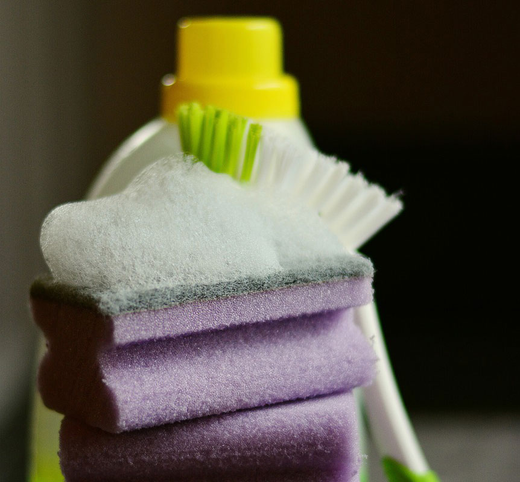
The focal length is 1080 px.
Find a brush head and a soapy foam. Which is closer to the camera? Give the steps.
Brush head: at (286, 172), depth ≈ 33.1 cm
Soapy foam: at (183, 234), depth ≈ 28.2 cm
Comparison: 28.2 < 33.1
Closer: soapy foam
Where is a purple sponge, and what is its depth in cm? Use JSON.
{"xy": [190, 312], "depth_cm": 26.8}
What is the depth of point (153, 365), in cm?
27.0
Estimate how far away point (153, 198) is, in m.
0.29
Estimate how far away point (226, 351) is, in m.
0.28
